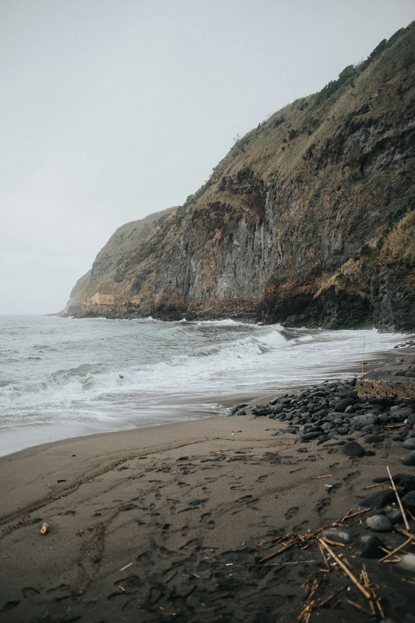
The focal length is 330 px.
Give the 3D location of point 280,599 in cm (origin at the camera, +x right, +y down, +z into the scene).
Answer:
(32, 125, 143)

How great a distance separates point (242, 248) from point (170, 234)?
23205 mm

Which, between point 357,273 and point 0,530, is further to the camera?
point 357,273

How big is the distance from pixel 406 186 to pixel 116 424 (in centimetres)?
2755

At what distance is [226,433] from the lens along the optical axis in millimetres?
4125

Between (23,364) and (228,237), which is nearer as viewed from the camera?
(23,364)

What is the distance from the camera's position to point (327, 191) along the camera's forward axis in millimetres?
29375

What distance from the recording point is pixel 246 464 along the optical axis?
2824 millimetres

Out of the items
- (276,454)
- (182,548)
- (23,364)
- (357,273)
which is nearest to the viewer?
(182,548)

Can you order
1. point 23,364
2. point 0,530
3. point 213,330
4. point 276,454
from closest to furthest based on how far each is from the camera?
point 0,530 < point 276,454 < point 23,364 < point 213,330

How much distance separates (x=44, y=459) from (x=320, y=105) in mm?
44914

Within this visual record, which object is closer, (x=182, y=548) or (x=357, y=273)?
(x=182, y=548)

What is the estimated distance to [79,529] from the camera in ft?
7.09

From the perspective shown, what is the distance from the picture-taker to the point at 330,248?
27.2 meters

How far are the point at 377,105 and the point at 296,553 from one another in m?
34.5

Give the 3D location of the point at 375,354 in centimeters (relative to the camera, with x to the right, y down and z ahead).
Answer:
(506, 129, 999)

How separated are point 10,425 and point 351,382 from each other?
19.0 feet

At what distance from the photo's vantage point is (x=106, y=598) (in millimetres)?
1571

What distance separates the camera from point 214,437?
399cm

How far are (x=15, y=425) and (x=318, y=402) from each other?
470cm

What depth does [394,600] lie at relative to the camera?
131 cm

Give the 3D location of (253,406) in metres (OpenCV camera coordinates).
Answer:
(0.80, 1.68, 5.82)

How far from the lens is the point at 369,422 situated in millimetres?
3498
